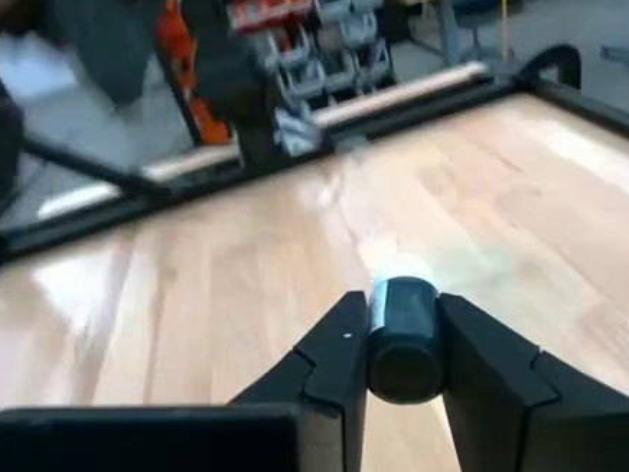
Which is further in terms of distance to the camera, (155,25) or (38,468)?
(155,25)

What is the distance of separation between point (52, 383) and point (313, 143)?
386 millimetres

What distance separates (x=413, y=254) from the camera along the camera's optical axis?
0.402 meters

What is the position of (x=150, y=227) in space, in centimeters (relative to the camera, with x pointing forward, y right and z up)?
(59.4, -20.0, 1.1)

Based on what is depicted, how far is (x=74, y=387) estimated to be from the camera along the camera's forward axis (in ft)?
1.279

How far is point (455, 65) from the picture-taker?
2.527 m

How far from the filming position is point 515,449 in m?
0.060

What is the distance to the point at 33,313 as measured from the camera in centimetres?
50.0

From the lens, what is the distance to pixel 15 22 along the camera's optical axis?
0.166 meters

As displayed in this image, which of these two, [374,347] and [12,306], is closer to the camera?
[374,347]

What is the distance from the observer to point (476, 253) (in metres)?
0.380

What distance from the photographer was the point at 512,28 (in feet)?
11.605

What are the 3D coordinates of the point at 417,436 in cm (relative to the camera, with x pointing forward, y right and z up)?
(26.6, 6.0, -11.6)

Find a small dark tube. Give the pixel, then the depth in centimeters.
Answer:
(403, 339), 8.6 centimeters

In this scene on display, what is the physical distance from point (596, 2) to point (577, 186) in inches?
162.67

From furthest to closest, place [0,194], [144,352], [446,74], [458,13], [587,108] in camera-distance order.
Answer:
[458,13] → [446,74] → [587,108] → [144,352] → [0,194]

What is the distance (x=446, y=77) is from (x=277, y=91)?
11.62 inches

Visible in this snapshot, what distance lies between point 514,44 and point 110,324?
3.519 metres
